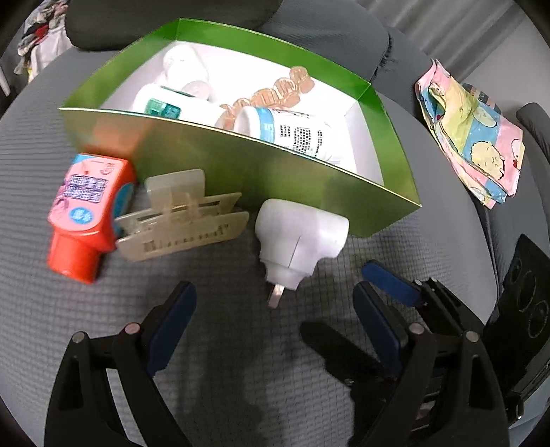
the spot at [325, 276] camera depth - 16.7 cm.
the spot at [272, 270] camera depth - 13.1 cm.
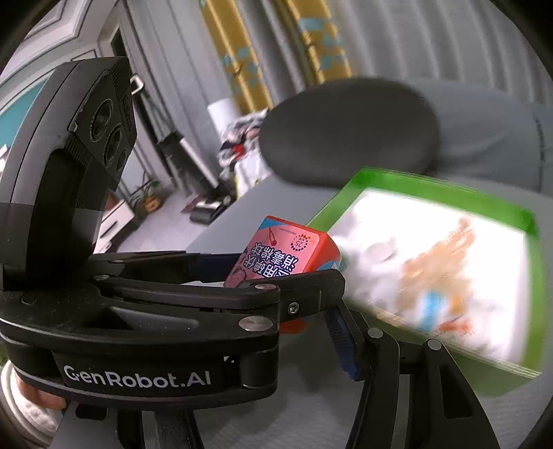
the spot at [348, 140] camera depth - 34.2 cm.
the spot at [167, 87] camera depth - 114.9 cm.
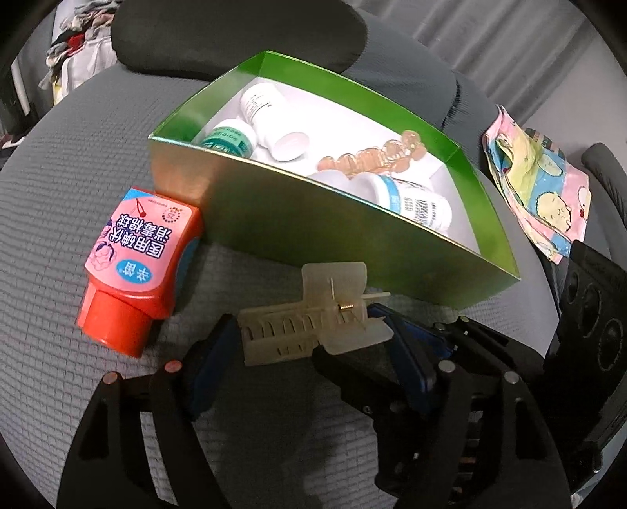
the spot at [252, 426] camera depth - 9.5 cm.
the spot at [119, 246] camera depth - 8.2 cm.
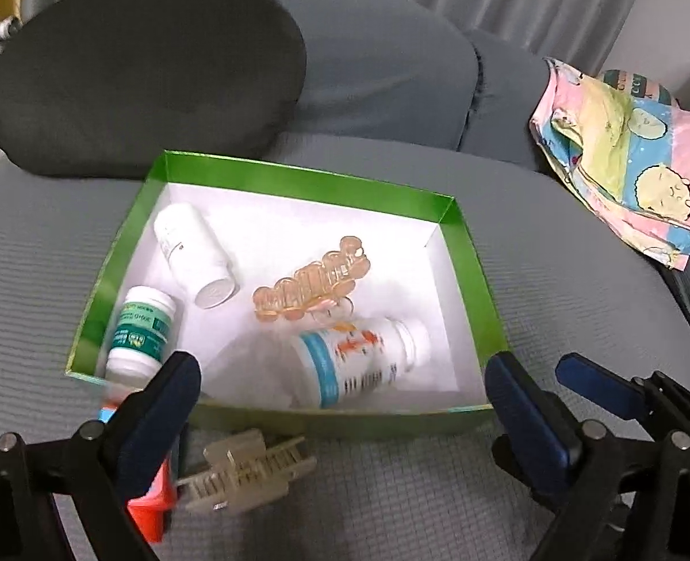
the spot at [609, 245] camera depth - 55.2 cm.
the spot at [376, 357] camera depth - 22.5 cm.
